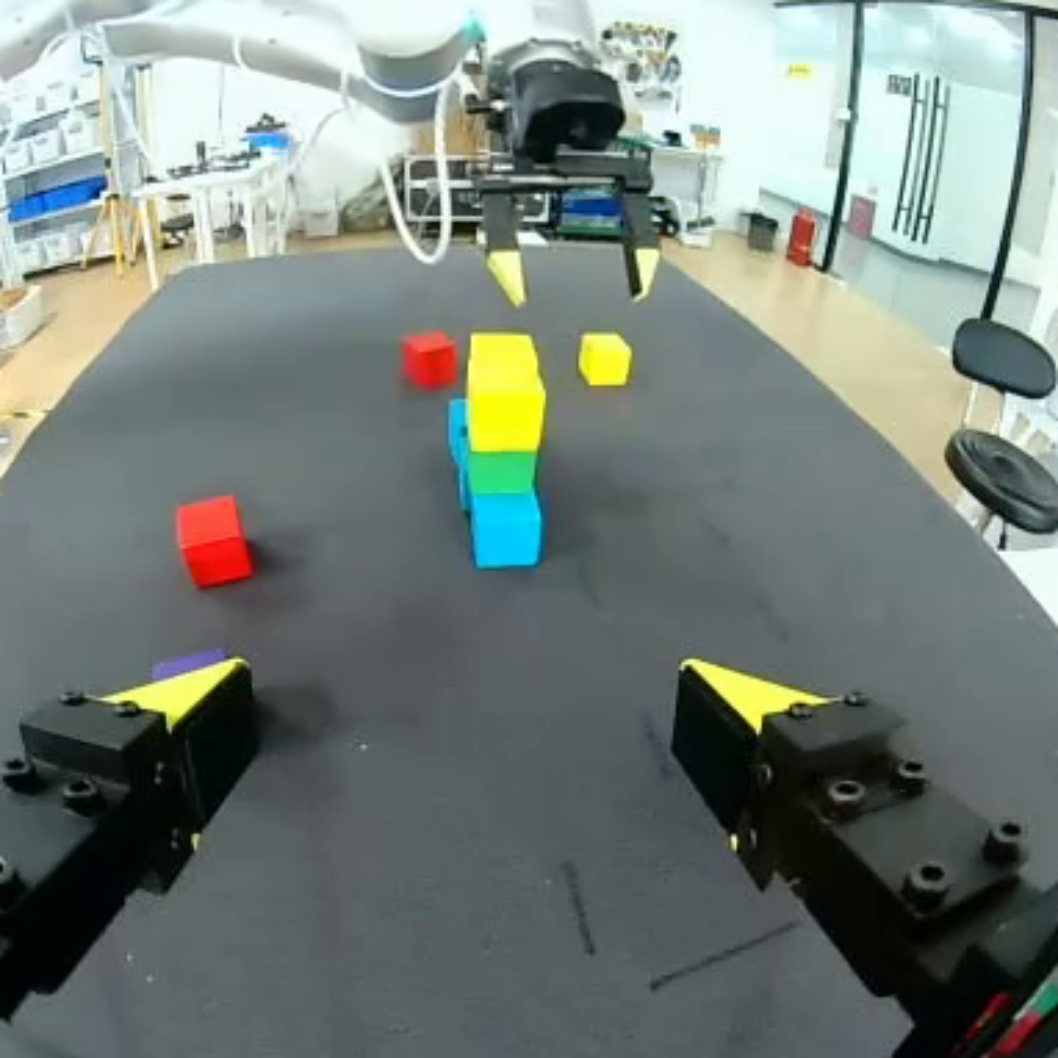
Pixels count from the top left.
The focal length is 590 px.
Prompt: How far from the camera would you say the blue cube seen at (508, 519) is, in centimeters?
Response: 27.0

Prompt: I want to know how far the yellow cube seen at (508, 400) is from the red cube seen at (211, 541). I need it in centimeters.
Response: 14.8

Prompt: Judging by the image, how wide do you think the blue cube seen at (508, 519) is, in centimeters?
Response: 3.2

